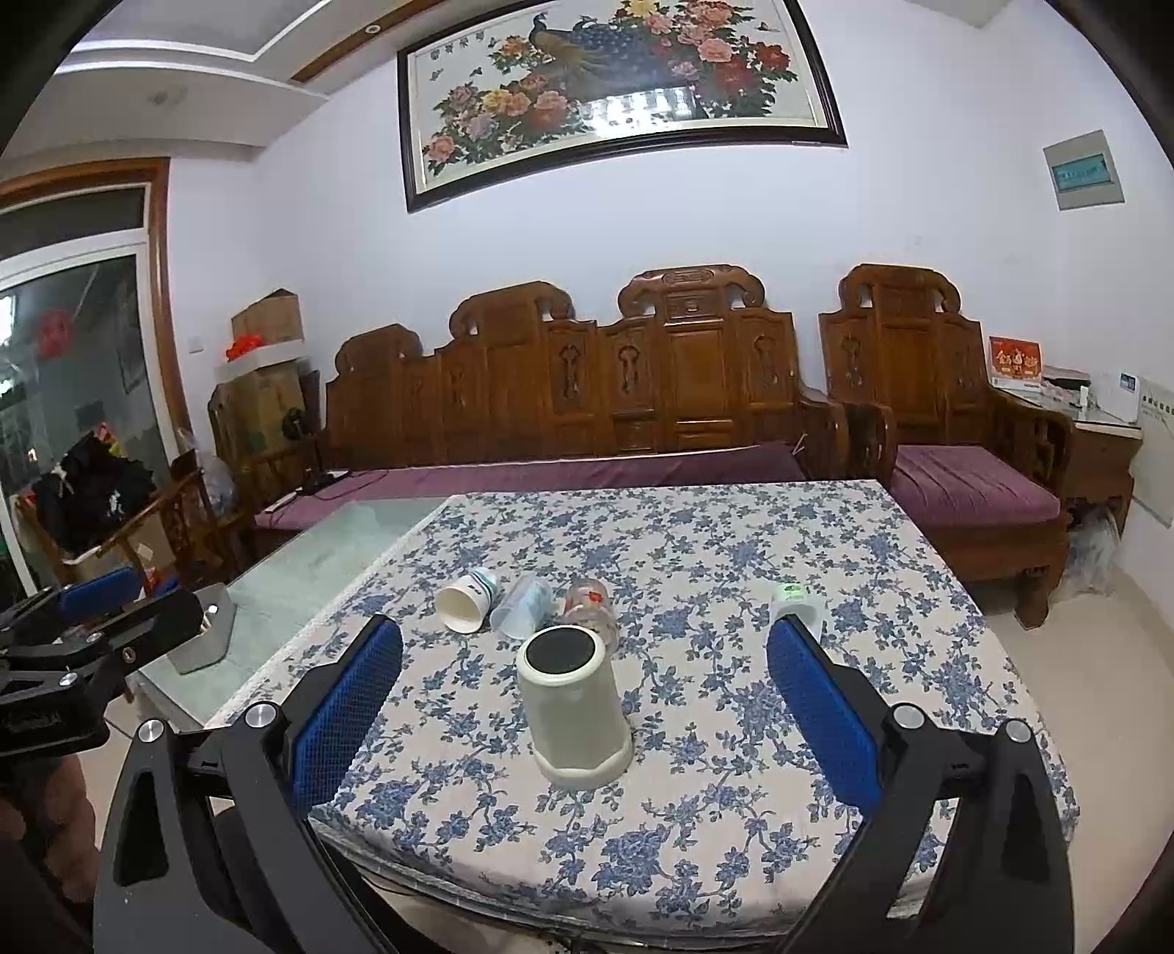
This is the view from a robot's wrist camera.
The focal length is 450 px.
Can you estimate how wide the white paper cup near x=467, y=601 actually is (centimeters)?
6.6 cm.
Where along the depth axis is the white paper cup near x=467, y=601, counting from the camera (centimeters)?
56.3 cm.
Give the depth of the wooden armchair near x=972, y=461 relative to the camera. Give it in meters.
1.027 m.
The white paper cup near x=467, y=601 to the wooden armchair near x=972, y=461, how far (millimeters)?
1467 mm.
